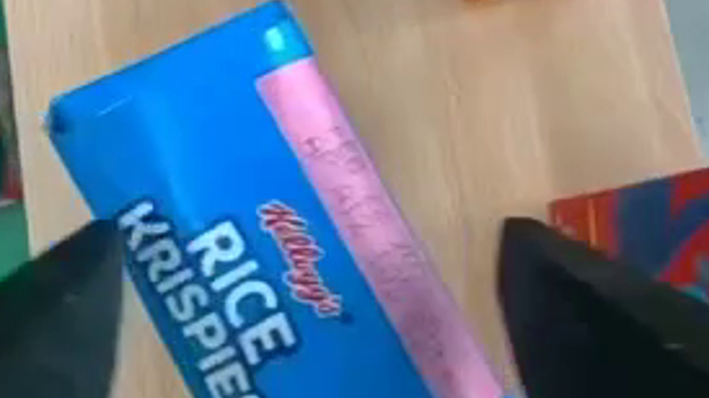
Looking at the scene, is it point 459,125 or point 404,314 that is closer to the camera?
point 404,314

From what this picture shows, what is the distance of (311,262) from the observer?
11.6 cm

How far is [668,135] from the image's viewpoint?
0.260 metres

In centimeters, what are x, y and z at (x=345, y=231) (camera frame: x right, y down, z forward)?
(-0.2, 0.4, 11.7)

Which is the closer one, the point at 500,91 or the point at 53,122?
the point at 53,122

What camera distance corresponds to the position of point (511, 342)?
0.108m

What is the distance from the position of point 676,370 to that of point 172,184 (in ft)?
0.218

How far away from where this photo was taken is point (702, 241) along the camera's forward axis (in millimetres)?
180

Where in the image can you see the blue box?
[283,277]

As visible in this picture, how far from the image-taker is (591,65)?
259 mm

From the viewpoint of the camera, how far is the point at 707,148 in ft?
4.355

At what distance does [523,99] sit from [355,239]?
0.150 metres

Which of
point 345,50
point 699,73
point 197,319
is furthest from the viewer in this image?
point 699,73

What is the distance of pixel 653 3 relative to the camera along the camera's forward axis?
0.264m

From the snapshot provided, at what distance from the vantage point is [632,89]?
0.260 metres

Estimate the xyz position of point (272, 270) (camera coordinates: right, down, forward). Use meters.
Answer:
(-0.011, 0.009, 0.115)

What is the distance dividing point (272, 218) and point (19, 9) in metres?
0.158

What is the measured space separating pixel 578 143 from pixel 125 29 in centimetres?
13.7
